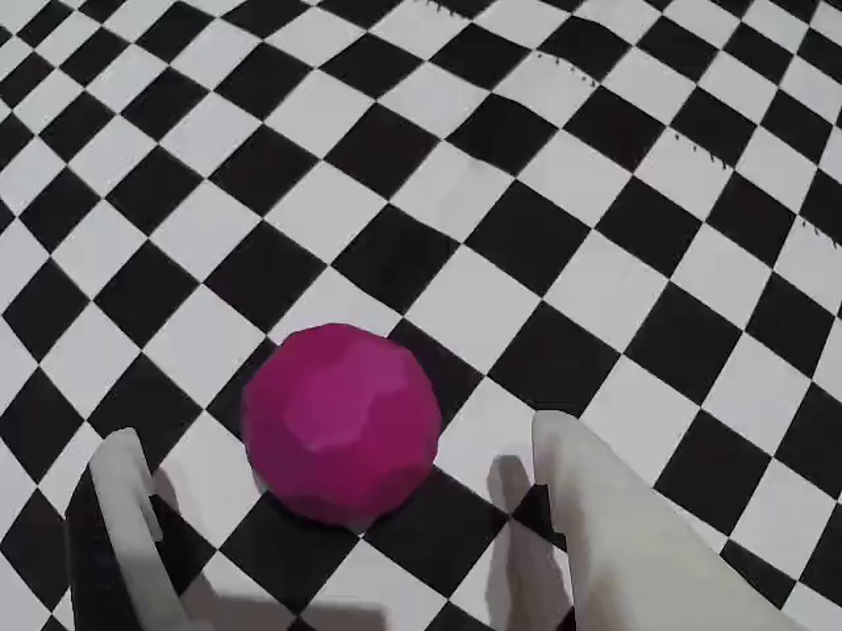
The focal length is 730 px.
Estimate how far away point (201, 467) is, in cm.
13.0
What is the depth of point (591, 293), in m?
0.149
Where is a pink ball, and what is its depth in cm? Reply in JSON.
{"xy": [340, 408], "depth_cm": 10.5}
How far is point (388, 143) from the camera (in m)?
0.163
